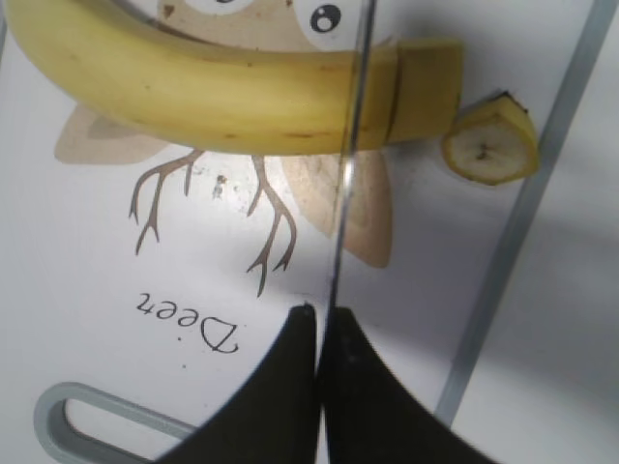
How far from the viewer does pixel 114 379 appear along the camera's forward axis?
198 mm

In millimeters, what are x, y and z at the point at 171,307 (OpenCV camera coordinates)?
(-55, 37, 190)

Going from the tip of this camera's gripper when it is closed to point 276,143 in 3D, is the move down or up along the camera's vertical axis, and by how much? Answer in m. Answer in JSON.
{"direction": "up", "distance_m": 0.055}

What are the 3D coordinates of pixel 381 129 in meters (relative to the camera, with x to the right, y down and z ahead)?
(0.022, -0.027, 0.145)

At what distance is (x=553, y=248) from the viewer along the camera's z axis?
176mm

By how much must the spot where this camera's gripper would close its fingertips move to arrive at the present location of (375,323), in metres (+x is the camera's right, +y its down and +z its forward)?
(0.023, 0.009, 0.061)

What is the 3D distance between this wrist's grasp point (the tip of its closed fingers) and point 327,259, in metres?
0.061

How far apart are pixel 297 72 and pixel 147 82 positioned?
0.152 ft

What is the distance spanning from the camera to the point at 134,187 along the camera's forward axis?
0.185 meters

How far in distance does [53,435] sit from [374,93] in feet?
0.635

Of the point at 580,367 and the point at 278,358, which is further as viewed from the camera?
the point at 580,367

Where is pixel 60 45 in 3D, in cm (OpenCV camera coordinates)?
(-7.8, -5.3, 15.0)

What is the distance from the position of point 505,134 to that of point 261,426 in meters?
0.118

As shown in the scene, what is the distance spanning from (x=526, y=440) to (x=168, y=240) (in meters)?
0.160

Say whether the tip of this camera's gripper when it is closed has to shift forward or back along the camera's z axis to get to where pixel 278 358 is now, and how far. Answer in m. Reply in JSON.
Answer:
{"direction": "back", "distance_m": 0.029}

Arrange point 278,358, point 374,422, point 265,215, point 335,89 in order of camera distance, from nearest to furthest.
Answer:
point 374,422, point 278,358, point 335,89, point 265,215

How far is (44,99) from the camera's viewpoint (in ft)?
0.607

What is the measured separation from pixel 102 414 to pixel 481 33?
0.696 feet

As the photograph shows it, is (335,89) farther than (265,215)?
No

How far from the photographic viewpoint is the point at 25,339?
0.200 meters

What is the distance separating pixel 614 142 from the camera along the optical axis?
0.167 meters

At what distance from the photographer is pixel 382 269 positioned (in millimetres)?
178

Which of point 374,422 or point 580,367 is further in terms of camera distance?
point 580,367

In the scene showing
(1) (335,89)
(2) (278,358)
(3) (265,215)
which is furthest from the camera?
(3) (265,215)

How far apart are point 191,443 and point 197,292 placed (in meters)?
0.126

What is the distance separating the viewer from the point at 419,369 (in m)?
0.182

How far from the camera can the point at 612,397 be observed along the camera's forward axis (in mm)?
181
